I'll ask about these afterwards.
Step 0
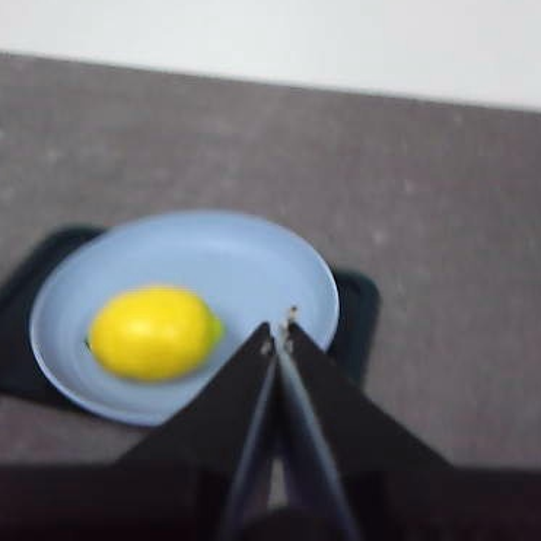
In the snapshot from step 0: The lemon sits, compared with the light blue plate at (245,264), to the left in the photo.
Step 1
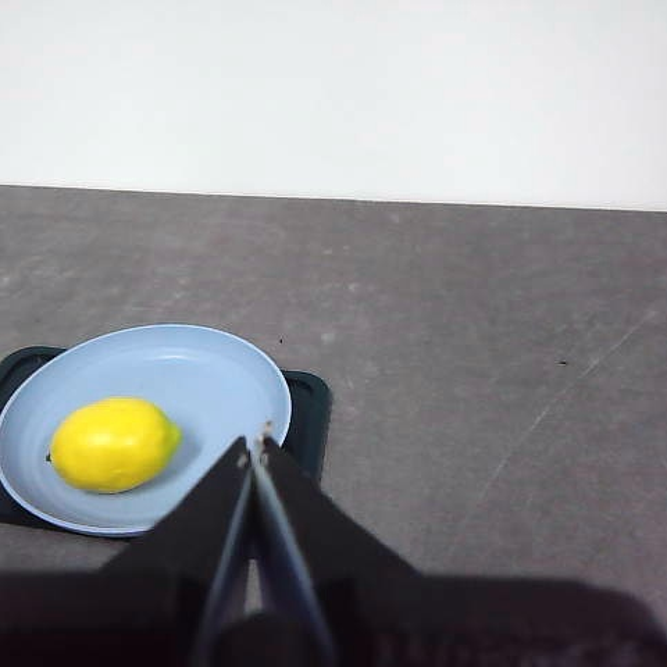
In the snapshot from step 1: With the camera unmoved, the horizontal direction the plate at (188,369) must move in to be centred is right.
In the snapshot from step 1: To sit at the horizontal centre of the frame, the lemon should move right.
